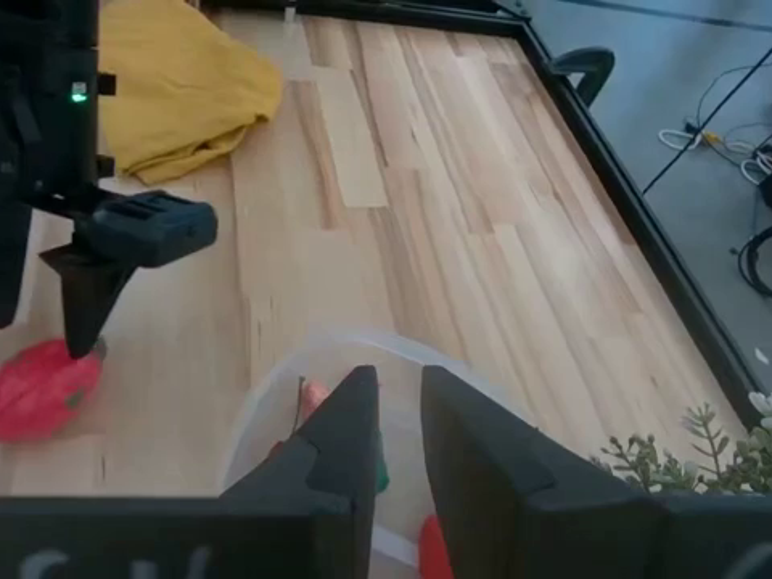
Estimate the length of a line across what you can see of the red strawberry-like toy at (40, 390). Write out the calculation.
Physical size ~ 5.3 cm
Endpoints: (40, 344), (40, 439)
Size in the image = 439 - 344 = 95 px
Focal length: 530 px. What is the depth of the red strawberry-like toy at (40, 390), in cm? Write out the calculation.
Distance from the camera = focal length * physical size / size in the image = 530 * 5.3 / 95 = 29.6 cm
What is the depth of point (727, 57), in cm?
286.1
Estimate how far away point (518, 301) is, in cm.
44.3
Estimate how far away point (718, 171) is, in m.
2.23
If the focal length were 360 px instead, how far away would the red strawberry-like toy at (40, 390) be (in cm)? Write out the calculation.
Distance from the camera = focal length * physical size / size in the image = 360 * 5.3 / 95 = 20.1 cm
